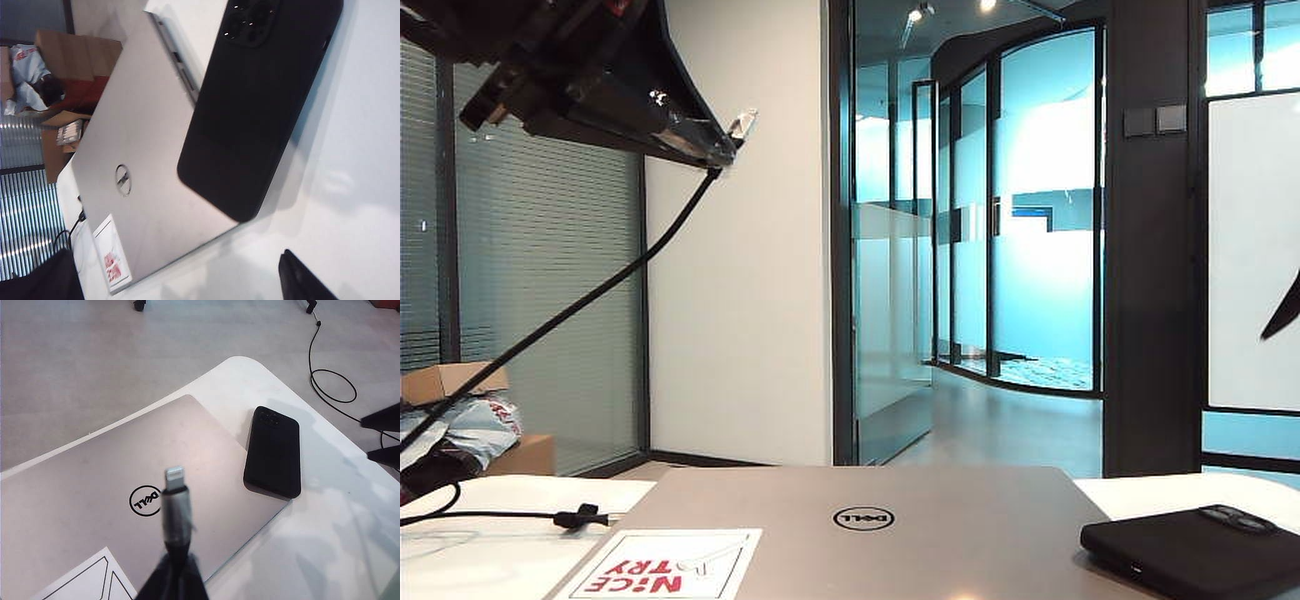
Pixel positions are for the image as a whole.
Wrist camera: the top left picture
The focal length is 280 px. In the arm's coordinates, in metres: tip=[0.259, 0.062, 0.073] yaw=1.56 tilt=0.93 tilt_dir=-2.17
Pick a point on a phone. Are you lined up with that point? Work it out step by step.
Phone: at (256, 106)
Going straight down, the gripper lands at: (342, 199)
Gap right in the picture ≈ -0.053 m
Gap up in the picture ≈ 0.058 m
Picture right, in the arm's axes = (cos(yaw), sin(yaw)) = (cos(1.56), sin(1.56)) = (0.011, 1.000)
Picture up, in the arm's axes = (-sin(yaw), cos(yaw)) = (-1.000, 0.011)
Move = gap right × picture right + gap up × picture up = -0.053 × (0.011, 1.000) + 0.058 × (-1.000, 0.011) = (-0.059, -0.052) m
Target = tip + move = (0.259, 0.062) + (-0.059, -0.052) = (0.200, 0.010) m
Length of the move = √((-0.059)² + (-0.052)²) = 0.079 m
Lined up (within 0.02 m)? 0.079 ≥ 0.02, so no
